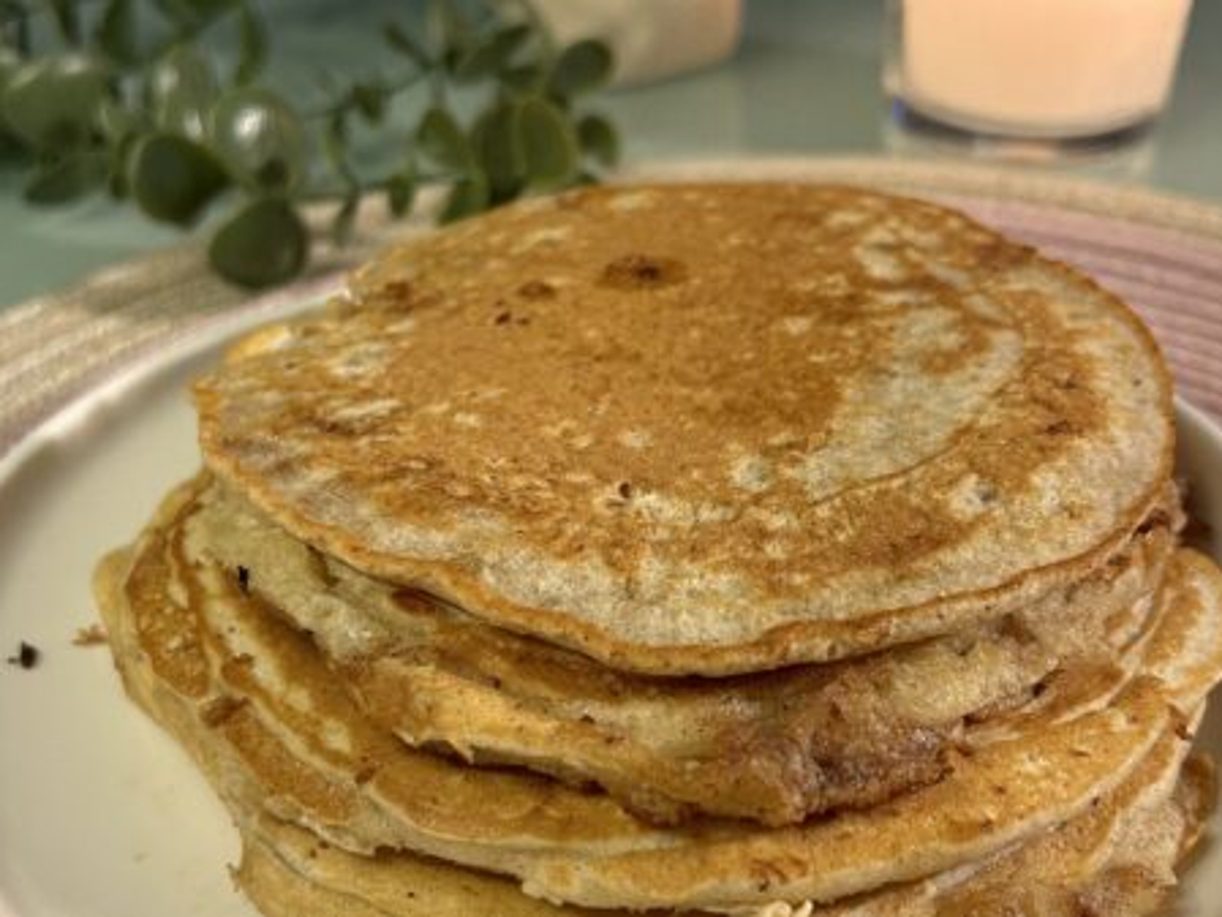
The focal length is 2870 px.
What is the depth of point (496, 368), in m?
0.384
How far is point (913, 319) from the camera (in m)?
0.394
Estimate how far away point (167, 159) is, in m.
0.509
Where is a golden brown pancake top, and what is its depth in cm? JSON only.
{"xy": [703, 423], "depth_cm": 37.0}
